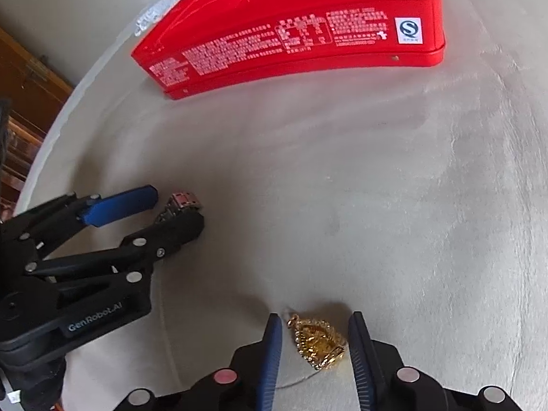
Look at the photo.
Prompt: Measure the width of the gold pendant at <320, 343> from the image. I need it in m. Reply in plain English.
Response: The real width of the gold pendant at <320, 343> is roughly 0.019 meters.

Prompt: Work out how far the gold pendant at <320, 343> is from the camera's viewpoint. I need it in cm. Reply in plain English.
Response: Measured from the camera, the gold pendant at <320, 343> is 12.3 centimeters away.

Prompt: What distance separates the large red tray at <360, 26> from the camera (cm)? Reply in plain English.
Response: The large red tray at <360, 26> lies at roughly 13.6 centimeters from the camera.

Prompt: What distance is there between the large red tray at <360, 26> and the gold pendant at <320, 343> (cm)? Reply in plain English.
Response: Straight-line distance, the large red tray at <360, 26> to the gold pendant at <320, 343>: 17.7 centimeters.

